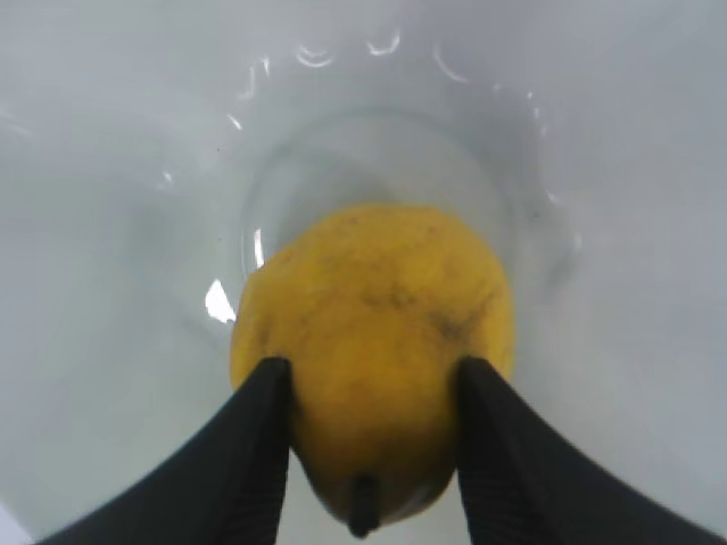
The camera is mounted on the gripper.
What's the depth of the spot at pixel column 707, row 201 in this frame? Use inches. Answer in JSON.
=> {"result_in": 6.9}
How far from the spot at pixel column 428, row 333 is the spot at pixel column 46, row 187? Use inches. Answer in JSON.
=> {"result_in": 4.0}
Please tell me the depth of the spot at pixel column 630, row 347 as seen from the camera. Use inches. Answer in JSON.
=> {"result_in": 7.6}
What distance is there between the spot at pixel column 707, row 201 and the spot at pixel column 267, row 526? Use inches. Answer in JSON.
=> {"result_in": 6.2}
